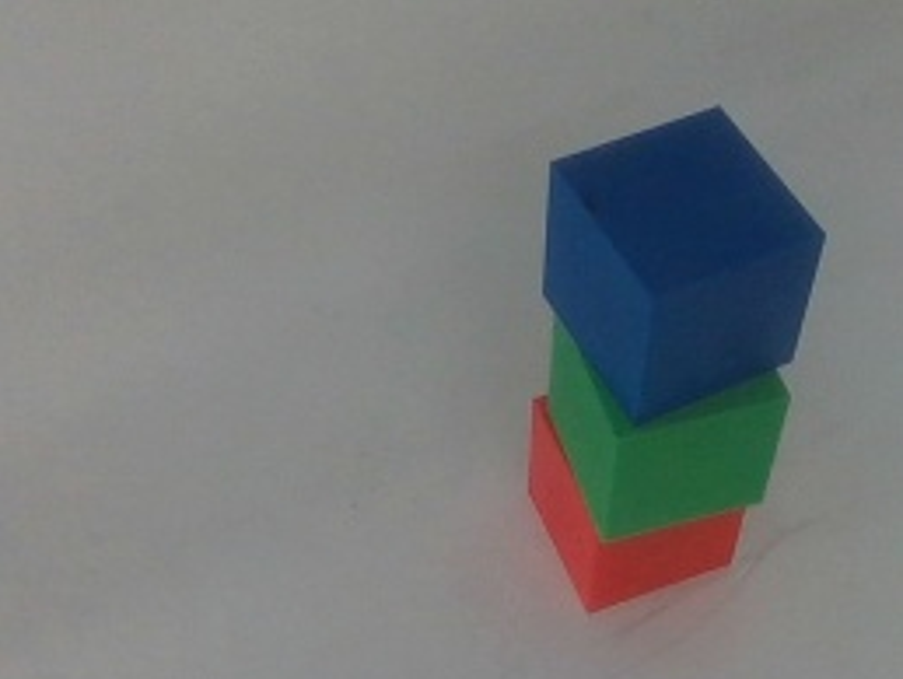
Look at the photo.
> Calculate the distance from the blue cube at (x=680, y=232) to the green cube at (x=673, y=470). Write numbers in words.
eight centimetres
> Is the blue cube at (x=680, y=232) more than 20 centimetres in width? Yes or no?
no
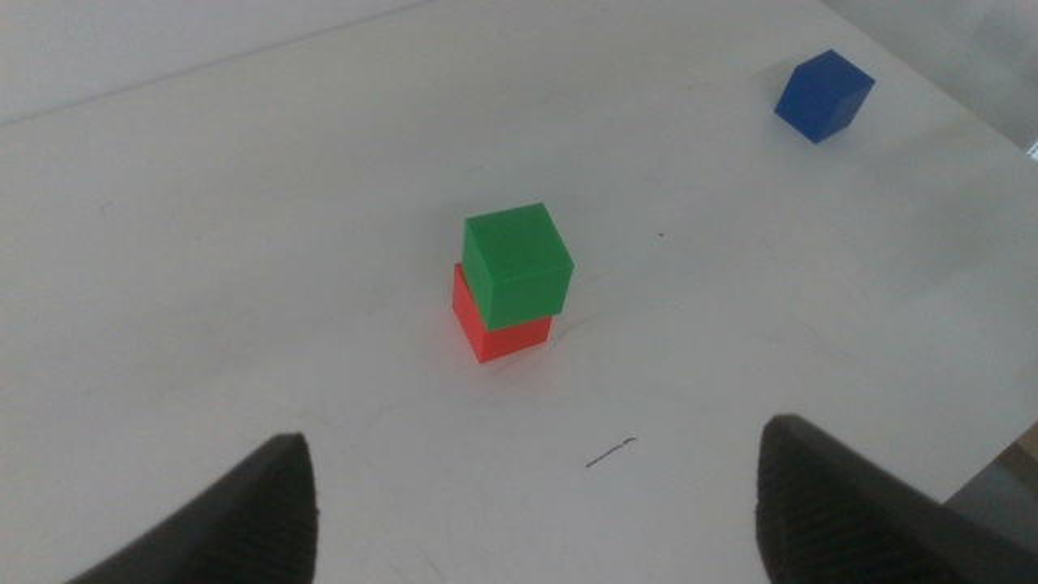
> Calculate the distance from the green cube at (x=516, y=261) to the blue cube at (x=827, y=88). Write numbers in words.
thirty-seven centimetres
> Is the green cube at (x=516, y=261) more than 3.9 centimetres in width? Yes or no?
yes
